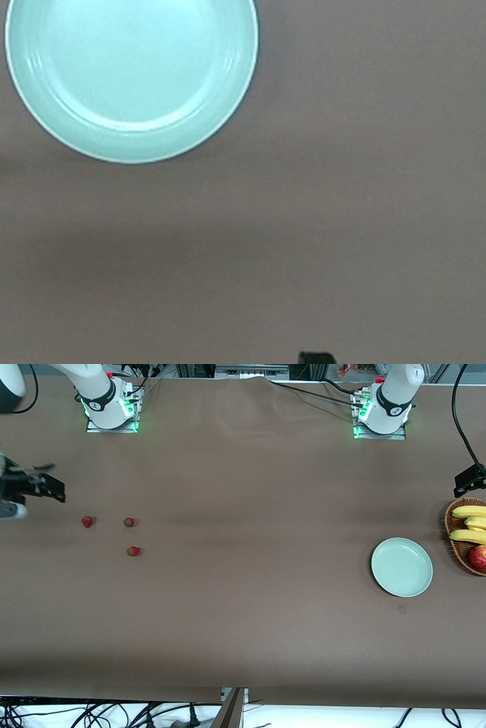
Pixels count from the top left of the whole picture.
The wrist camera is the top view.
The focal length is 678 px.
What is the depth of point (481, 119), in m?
0.559
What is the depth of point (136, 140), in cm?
55.2
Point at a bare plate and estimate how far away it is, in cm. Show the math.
Location: (133, 35)
Edge pixels: (5, 36), (258, 36)
Size in the image = 258 − 5 = 253 px
Physical size ≈ 19.7 cm
Distance from the camera = focal length × physical size ÷ size in the image = 678 × 19.7 ÷ 253 = 52.8 cm
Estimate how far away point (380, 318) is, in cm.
59.0
